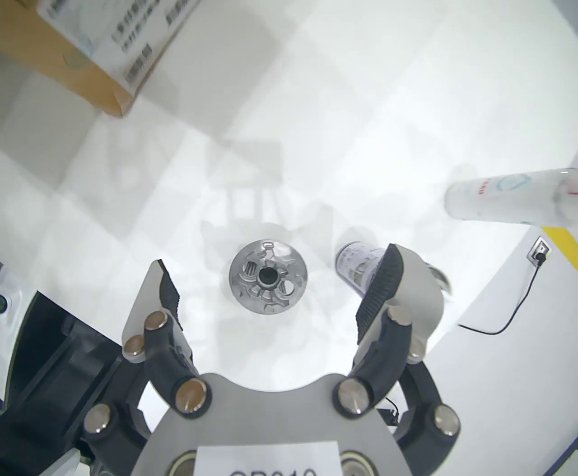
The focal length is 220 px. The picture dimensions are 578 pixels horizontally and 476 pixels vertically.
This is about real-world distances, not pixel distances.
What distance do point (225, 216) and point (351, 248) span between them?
0.404 feet

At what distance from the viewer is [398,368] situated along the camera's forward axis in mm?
72

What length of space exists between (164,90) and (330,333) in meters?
0.285

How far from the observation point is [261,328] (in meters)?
0.233

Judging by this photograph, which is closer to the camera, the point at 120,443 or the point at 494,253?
the point at 120,443

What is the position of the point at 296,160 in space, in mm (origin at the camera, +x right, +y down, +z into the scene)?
(13, -73, 203)

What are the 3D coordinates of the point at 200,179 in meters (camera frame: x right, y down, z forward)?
(-0.076, -0.055, 0.202)

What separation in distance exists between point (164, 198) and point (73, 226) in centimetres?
9.2

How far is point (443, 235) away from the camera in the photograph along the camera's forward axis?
22.3 centimetres

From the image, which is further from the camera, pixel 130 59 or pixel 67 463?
pixel 67 463

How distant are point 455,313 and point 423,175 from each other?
0.157 metres

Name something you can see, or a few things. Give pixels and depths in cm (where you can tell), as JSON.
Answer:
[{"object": "small labelled can", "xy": [354, 266], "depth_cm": 18.7}, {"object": "round metal disc", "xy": [268, 277]}, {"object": "white tube", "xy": [505, 200], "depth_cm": 15.5}]

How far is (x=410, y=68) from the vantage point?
0.192 m

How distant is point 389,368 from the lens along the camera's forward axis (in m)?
0.071

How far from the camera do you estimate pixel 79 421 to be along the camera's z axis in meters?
0.457

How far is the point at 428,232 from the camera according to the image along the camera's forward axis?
22.2 centimetres

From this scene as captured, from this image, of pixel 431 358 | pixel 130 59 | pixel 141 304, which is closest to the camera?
pixel 141 304

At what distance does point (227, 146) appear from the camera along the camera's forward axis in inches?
7.79
